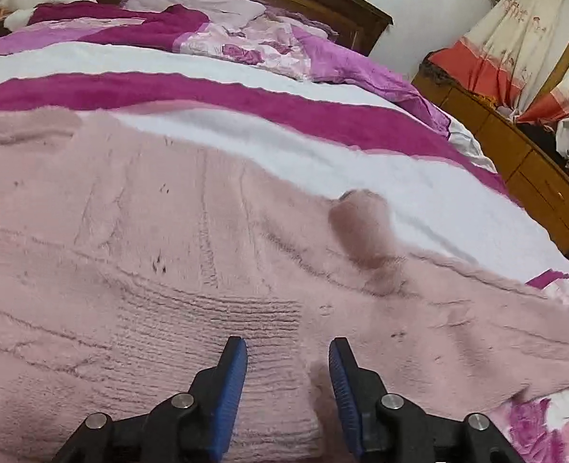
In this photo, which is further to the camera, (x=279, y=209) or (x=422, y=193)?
(x=422, y=193)

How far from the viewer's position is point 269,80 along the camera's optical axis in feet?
1.508

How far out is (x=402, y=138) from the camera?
1.285 ft

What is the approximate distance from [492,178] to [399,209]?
1.658 feet

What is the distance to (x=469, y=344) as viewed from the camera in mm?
153

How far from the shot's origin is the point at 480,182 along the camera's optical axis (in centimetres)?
38.8

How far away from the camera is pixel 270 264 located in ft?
0.518

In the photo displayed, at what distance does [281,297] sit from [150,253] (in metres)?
0.069

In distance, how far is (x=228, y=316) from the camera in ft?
0.409

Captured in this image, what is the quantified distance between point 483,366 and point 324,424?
0.396ft

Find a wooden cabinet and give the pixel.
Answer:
[541, 179]

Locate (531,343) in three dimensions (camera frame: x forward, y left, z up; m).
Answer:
(0.173, -0.215, -0.087)

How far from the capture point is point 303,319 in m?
0.137

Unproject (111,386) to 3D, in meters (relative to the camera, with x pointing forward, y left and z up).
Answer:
(0.082, 0.064, -0.054)

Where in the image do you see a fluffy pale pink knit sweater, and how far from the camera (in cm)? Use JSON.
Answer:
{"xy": [96, 261], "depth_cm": 11.7}

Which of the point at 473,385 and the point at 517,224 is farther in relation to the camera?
the point at 517,224

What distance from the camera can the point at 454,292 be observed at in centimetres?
19.3

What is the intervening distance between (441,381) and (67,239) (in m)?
0.210
